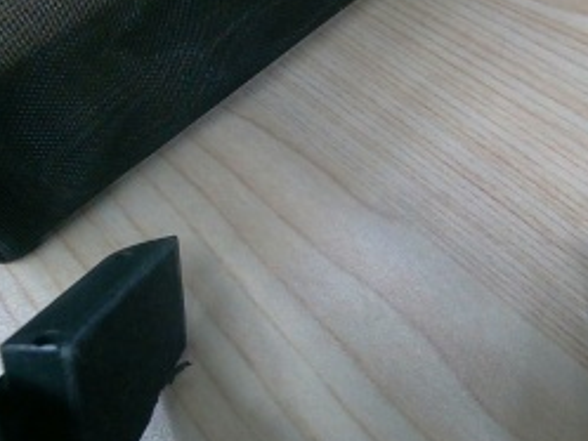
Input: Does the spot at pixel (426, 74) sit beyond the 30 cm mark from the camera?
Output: no
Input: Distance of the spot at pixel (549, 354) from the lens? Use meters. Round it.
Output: about 0.09 m
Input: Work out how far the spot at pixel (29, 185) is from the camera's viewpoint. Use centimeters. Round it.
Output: about 11 cm
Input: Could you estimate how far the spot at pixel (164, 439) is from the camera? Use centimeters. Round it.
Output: about 9 cm
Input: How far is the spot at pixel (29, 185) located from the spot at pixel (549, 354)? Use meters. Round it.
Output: about 0.11 m
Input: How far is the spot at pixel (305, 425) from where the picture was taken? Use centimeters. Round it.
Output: about 9 cm
